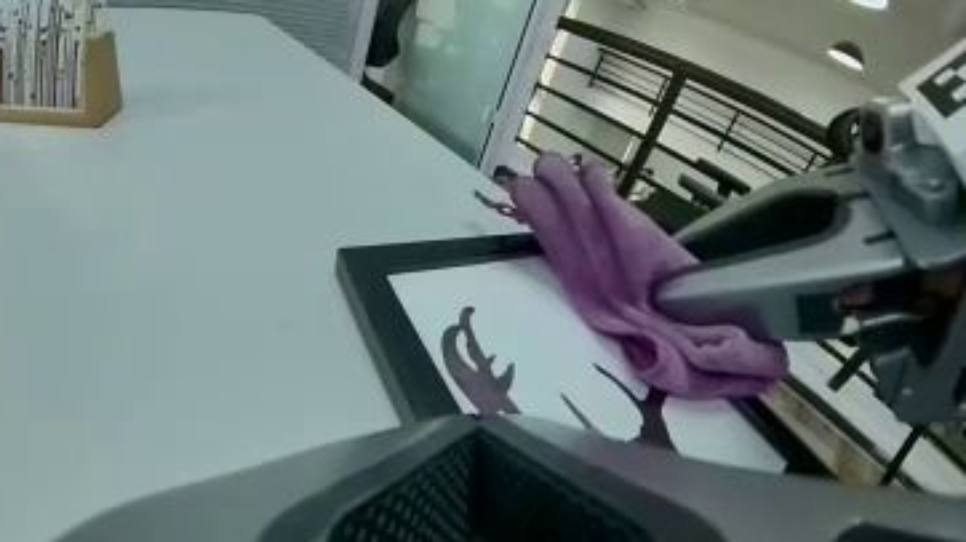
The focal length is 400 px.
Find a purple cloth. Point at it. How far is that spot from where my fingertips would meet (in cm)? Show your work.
Where the fingertips would meet: at (499, 399), depth ≈ 11.0 cm
Purple cloth: at (609, 252), depth ≈ 17.8 cm
Ahead = object depth − fingertip depth = 17.8 − 11.0 = 6.8 cm
Right of the fingertips ≈ 5.5 cm
Down from the fingertips ≈ -3.6 cm
Straight-line distance = √(ahead² + right² + down²) = √(6.8² + 5.5² + (-3.6)²) = 9.5 cm
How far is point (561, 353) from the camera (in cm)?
16.2
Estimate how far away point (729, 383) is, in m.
0.151
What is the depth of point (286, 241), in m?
0.182
